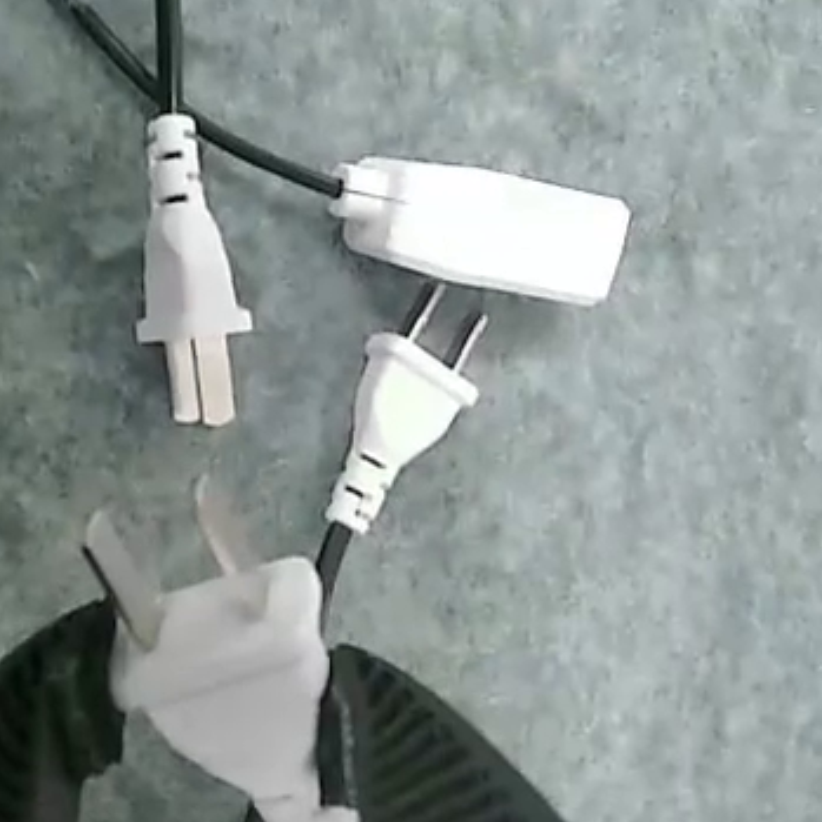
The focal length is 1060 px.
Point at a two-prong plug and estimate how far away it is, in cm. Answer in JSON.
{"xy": [413, 394], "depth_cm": 20.3}
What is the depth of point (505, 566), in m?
0.23
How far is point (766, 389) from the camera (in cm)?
26.4
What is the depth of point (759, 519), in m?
0.27
